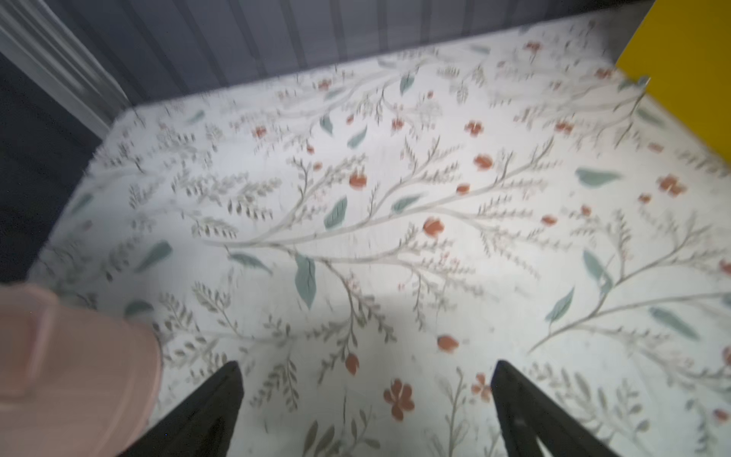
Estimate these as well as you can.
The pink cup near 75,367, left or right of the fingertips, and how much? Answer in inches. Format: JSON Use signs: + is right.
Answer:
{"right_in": -5}
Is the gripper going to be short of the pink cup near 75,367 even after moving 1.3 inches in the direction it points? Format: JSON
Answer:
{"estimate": false}
